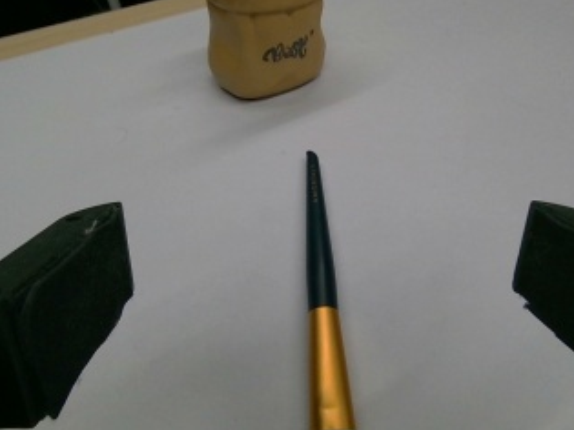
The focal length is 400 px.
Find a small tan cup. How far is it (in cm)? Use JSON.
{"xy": [266, 37], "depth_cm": 24.6}
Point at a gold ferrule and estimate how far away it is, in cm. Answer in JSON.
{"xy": [330, 410], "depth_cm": 13.9}
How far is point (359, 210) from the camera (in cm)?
21.1
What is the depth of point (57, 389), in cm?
6.6
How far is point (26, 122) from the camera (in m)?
0.268
